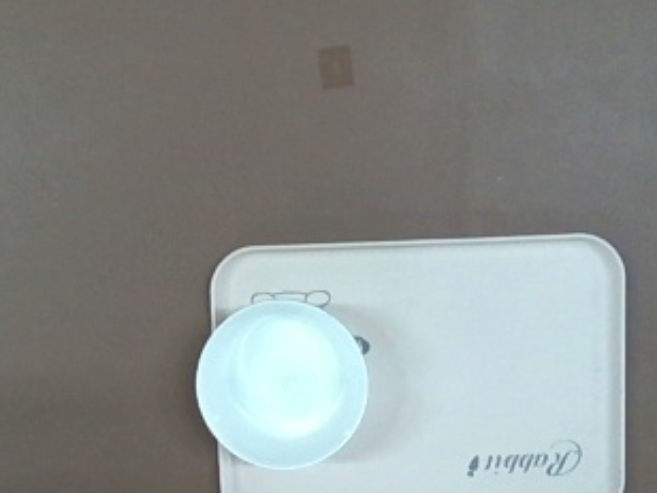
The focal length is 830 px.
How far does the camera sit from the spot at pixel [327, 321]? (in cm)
58.1
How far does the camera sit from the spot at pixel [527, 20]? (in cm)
62.0
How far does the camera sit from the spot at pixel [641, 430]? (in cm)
62.5
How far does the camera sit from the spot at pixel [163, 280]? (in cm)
62.1
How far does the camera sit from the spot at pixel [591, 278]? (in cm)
62.2
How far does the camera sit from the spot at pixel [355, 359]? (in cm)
57.8
